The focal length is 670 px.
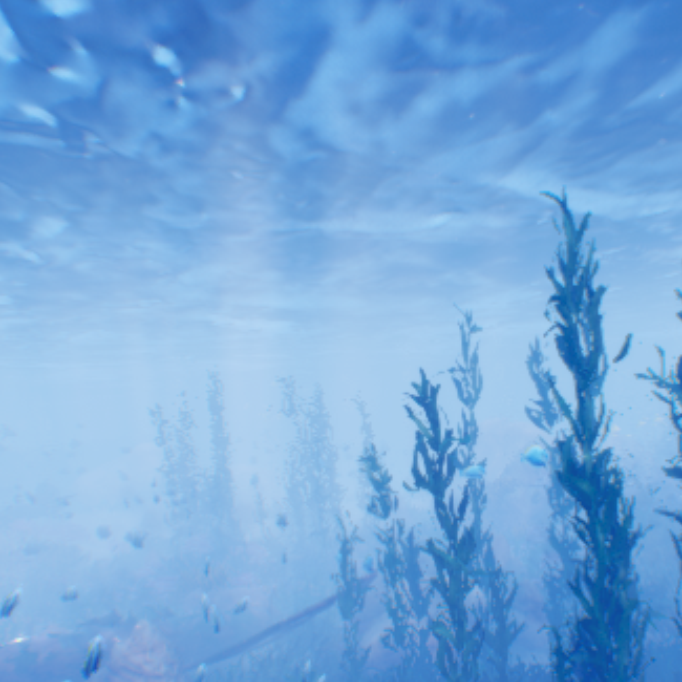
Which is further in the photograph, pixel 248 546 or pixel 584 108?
pixel 248 546

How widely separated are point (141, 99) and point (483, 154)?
786 cm

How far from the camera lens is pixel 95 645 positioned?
27.5 ft

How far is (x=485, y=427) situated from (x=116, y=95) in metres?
30.6

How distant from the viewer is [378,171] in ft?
59.1

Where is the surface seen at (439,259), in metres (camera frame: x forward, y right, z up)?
(28.27, 4.32, 3.33)

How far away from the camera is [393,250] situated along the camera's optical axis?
26477mm

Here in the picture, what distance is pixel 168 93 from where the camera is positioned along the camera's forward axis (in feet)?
45.2

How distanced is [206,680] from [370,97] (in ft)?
45.3

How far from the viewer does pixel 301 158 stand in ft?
55.9

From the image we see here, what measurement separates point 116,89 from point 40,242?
1111 centimetres

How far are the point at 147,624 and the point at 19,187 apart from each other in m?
11.0

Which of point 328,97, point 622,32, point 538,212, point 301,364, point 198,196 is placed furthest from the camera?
point 301,364

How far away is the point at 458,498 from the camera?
39415 mm

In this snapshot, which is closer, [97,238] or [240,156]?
[240,156]

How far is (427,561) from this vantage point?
2083 centimetres

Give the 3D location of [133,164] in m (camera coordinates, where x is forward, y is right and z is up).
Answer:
(17.21, -4.59, 3.97)

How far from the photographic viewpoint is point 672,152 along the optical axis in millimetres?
17175

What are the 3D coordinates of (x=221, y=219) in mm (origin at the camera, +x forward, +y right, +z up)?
(21646, -3345, 3530)

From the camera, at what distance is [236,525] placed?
105ft

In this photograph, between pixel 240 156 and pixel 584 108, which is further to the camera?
pixel 240 156

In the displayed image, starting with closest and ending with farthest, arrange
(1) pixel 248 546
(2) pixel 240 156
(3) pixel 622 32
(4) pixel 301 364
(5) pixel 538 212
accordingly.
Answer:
1. (3) pixel 622 32
2. (2) pixel 240 156
3. (5) pixel 538 212
4. (1) pixel 248 546
5. (4) pixel 301 364

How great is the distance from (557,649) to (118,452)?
56.2m
